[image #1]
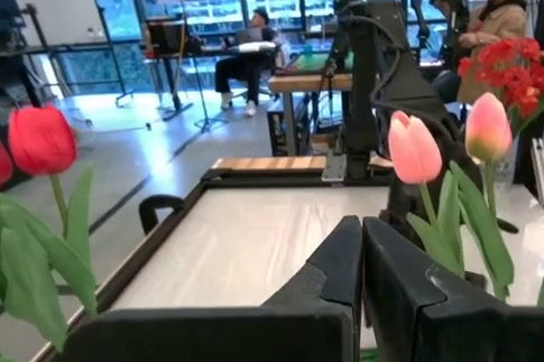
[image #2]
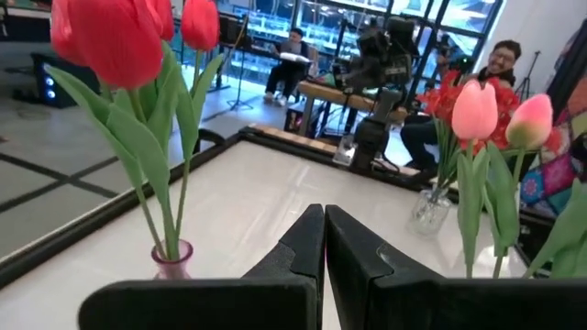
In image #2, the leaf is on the left.
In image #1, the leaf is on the left.
